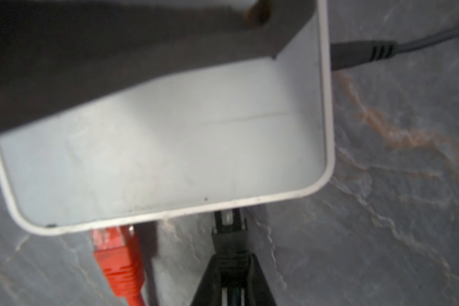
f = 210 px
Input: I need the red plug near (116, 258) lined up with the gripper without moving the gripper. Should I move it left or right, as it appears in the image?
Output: right
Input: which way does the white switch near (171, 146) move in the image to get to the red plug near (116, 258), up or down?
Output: down
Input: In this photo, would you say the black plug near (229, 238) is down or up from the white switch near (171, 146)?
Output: down
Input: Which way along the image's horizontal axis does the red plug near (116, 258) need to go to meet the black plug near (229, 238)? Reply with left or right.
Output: right
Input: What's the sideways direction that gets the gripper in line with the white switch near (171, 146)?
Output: left
